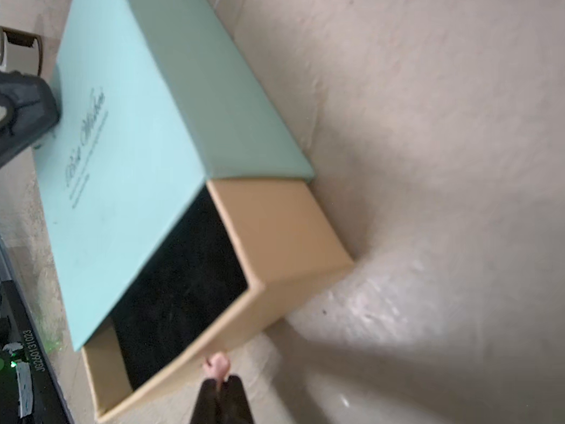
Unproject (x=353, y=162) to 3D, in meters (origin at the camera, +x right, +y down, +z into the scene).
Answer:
(0.015, -0.011, 0.088)

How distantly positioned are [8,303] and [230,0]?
31.4cm

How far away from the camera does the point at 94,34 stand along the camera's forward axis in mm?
100

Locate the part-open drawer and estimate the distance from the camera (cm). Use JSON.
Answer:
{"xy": [279, 237], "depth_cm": 7.5}

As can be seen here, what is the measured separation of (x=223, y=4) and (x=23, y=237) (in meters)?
0.28

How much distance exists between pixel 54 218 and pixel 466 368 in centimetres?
12.9

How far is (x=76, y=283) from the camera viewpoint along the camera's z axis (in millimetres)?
111

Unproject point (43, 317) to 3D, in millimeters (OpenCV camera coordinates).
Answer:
(-178, 73, 246)

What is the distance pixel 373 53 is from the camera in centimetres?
8.4

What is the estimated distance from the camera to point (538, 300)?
0.230 feet

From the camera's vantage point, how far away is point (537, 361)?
0.233 feet

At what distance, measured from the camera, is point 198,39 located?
0.322 ft

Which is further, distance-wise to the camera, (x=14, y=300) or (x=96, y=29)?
(x=14, y=300)

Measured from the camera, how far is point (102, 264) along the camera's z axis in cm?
9.9

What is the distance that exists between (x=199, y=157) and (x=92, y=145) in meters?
0.05

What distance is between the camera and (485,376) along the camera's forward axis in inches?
2.98

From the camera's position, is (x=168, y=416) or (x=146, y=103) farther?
(x=168, y=416)

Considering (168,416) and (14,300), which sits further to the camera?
(14,300)
